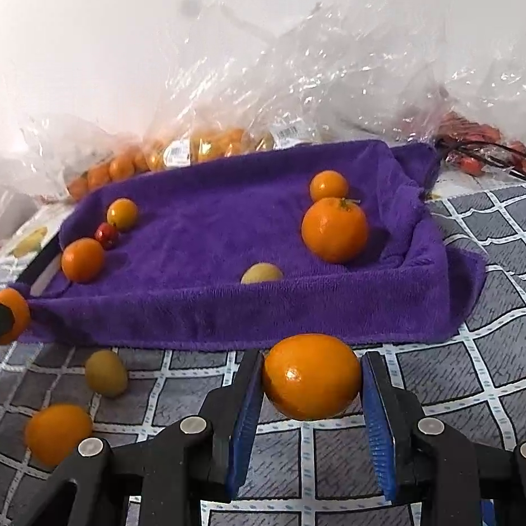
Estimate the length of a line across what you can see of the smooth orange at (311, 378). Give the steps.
True span ≈ 2.8 cm
Endpoints: (308, 333), (315, 420)
Span in pixels = √((315 − 308)² + (420 − 333)²) = 87 px
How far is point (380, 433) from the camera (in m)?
0.078
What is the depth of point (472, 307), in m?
0.181
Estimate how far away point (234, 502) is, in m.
0.116
